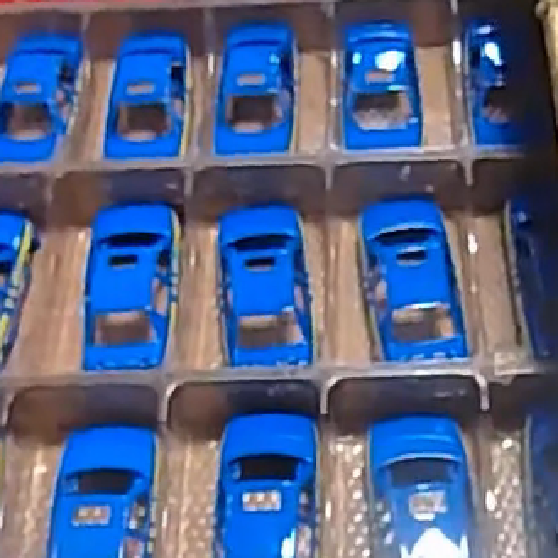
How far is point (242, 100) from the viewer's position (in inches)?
28.77

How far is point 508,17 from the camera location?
714mm

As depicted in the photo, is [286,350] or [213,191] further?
[213,191]

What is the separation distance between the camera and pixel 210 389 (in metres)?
0.559

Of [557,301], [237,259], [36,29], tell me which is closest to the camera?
[557,301]

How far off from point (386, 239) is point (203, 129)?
141 mm

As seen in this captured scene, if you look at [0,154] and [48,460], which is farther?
[0,154]

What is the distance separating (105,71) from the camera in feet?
2.558

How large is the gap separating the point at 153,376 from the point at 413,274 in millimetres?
147

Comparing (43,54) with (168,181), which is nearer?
(168,181)

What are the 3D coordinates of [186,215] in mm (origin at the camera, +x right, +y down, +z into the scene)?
(-55, -38, 674)

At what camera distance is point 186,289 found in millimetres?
613

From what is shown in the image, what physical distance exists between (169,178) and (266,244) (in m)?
0.079

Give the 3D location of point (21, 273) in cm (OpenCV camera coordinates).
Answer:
(-14.8, -0.3, 65.2)

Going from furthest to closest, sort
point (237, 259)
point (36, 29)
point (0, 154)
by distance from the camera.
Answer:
1. point (36, 29)
2. point (0, 154)
3. point (237, 259)

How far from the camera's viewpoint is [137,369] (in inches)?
22.31

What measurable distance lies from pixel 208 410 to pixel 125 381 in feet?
0.147

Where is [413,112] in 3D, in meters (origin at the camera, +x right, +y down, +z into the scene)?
(0.085, -0.105, 0.695)

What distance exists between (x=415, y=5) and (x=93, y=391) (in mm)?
341

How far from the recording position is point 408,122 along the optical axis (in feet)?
2.253

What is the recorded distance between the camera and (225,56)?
2.375 feet

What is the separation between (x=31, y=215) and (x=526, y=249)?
298 mm

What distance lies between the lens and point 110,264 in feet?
2.032
